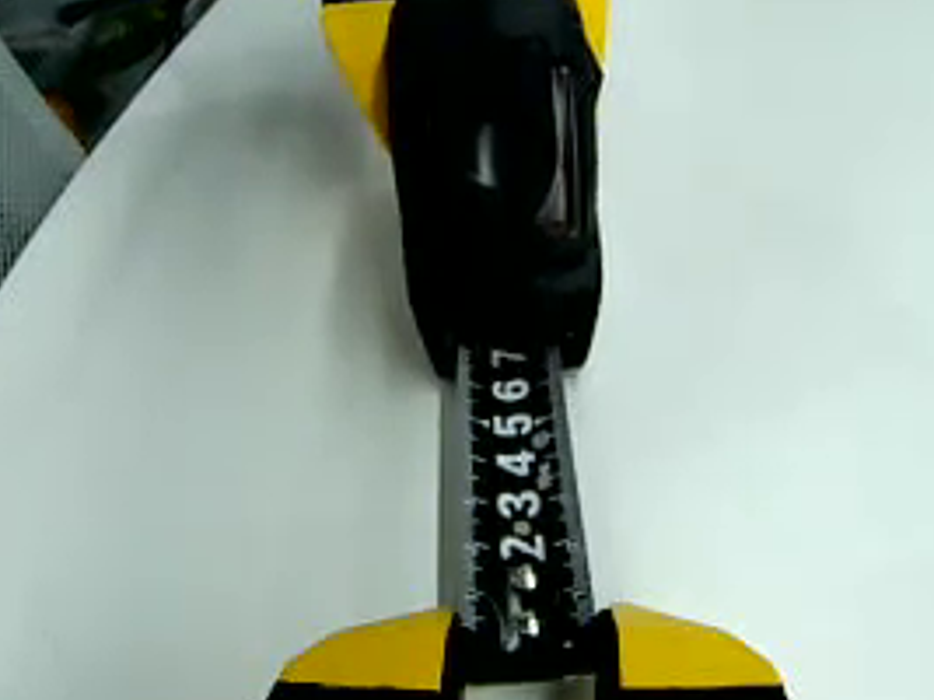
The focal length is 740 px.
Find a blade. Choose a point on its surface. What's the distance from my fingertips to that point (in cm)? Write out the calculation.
Where the fingertips would meet: pixel (553, 580), depth ≈ 12.5 cm
Blade: pixel (515, 575), depth ≈ 11.9 cm
Ahead = object depth − fingertip depth = 11.9 − 12.5 = -0.6 cm
Right of the fingertips ≈ -0.7 cm
Down from the fingertips ≈ -0.4 cm
Distance = √(ahead² + right² + down²) = √((-0.6)² + (-0.7)² + (-0.4)²) = 1.0 cm
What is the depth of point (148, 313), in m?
0.199
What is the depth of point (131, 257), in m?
0.220
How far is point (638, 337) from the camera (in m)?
0.188
